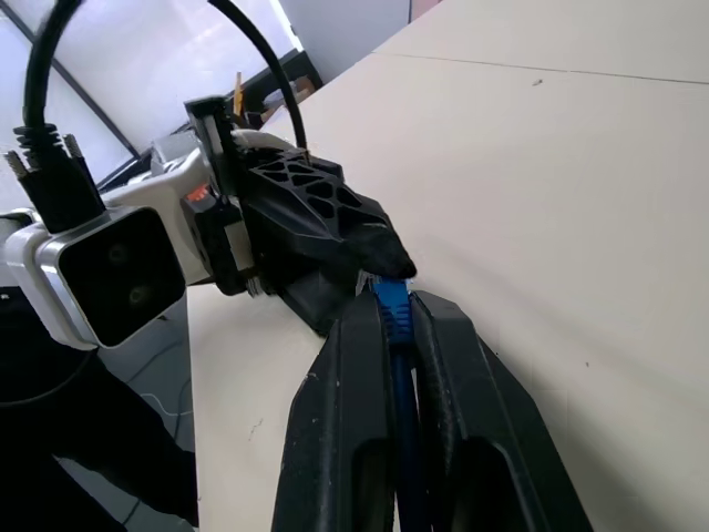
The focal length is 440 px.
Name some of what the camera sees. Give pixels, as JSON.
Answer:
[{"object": "blue ethernet cable", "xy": [392, 313]}]

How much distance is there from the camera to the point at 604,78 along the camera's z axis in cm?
30.9

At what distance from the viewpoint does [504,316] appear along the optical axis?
21.2 cm

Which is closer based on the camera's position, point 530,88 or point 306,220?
point 306,220

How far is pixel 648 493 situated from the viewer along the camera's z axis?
13.7 cm

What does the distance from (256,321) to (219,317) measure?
4.4 cm

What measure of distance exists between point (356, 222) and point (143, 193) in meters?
0.102

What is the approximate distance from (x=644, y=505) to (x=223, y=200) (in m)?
0.172

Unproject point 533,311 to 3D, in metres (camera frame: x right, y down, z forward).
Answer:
(0.087, 0.021, 0.206)

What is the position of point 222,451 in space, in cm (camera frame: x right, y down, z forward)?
(-7.1, 10.3, 24.2)

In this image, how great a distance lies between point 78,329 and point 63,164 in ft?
0.182

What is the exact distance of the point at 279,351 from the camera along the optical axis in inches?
10.88

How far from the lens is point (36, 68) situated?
133 millimetres

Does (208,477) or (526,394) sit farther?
(208,477)

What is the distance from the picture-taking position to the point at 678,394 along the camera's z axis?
15.3cm

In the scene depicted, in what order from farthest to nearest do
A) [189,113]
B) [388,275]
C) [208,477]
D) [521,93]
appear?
[521,93], [208,477], [189,113], [388,275]

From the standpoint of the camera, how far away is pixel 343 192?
0.422 feet

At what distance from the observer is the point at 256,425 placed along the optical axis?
0.243 metres
